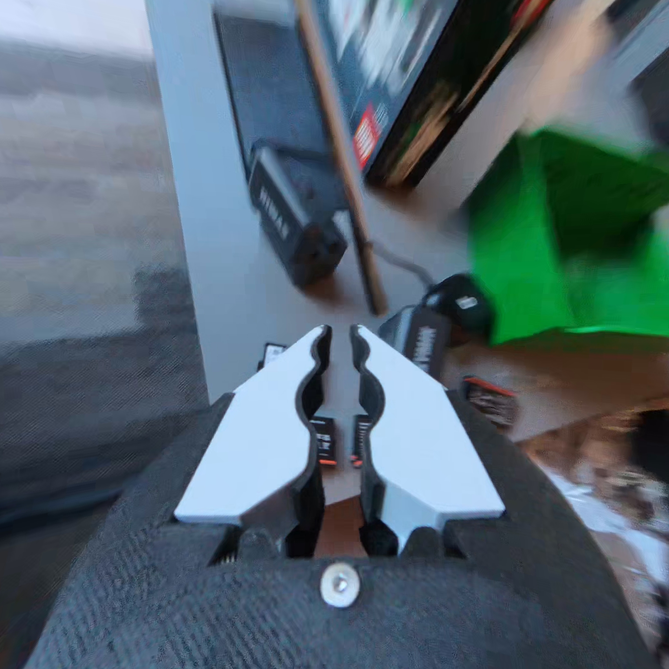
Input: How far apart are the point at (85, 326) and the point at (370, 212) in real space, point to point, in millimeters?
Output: 923
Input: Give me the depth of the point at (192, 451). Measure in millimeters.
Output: 77
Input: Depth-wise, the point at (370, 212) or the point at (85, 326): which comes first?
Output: point at (370, 212)
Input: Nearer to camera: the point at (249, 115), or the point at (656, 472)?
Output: point at (249, 115)
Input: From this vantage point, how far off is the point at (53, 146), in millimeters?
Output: 1066
